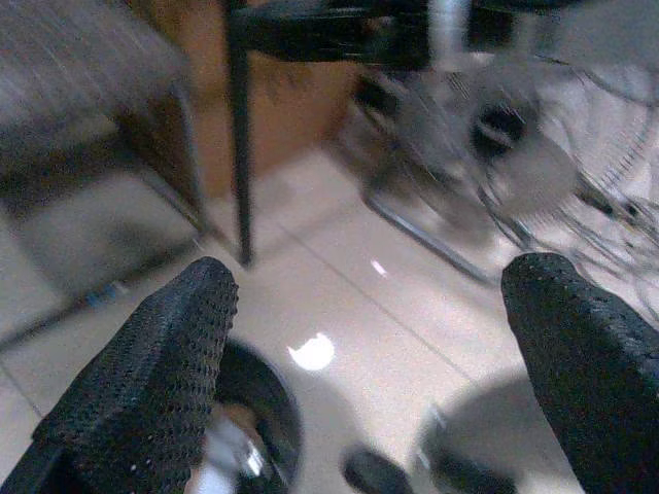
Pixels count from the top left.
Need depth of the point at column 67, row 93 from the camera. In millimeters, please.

Roughly 499 mm from the viewpoint.

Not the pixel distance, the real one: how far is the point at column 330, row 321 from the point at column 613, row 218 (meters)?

Estimated: 0.877 m.

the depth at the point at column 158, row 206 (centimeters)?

The point at column 158, row 206 sits about 93.0 cm away.

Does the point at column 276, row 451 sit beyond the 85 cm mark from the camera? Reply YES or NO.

NO

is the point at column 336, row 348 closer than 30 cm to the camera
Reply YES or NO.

NO

